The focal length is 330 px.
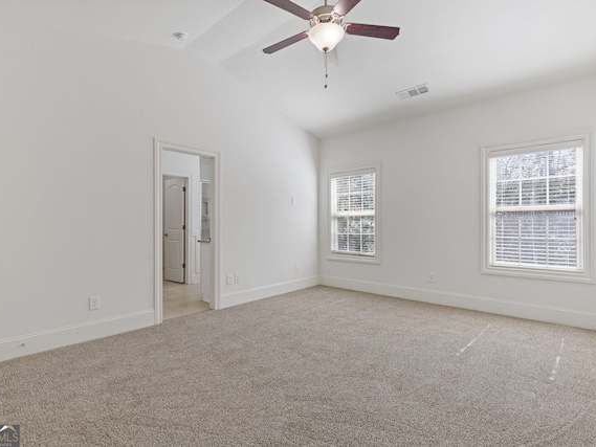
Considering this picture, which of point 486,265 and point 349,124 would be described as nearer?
point 486,265

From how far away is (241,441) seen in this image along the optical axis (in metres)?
1.78

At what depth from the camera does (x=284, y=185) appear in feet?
17.9

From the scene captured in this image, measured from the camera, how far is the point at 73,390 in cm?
228

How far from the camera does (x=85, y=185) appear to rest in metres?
3.28

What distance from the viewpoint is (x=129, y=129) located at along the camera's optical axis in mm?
3599

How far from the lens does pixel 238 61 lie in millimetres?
4306

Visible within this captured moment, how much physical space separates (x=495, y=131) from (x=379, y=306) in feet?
8.93

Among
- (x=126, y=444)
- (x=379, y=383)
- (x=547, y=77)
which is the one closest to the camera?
(x=126, y=444)

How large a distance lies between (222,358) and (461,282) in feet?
11.1

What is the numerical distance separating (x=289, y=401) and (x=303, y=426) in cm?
28

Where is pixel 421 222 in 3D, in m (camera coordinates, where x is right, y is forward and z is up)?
(1.81, 4.94, 0.02)

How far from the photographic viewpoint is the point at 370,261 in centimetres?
548

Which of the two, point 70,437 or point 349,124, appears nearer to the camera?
point 70,437

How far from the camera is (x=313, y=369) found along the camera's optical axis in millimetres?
2683

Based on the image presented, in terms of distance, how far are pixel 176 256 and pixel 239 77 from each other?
12.2 ft

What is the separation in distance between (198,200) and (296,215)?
88.2 inches

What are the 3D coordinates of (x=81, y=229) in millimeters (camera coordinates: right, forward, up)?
(-2163, 3250, -63)

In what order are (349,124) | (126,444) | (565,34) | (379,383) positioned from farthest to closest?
(349,124), (565,34), (379,383), (126,444)

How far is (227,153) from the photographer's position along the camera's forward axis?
4613mm

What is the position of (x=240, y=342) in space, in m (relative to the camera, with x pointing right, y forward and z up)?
(-0.57, 3.25, -1.17)

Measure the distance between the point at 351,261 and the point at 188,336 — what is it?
124 inches

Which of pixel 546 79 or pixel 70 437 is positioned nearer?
pixel 70 437
